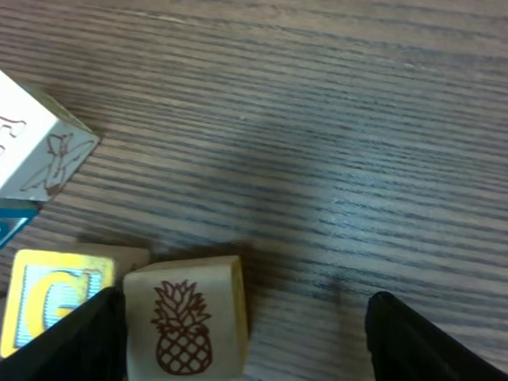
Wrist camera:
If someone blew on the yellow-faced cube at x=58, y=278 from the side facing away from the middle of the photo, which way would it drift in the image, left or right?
right

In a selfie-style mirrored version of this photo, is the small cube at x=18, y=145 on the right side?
yes

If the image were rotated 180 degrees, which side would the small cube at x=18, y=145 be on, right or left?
right

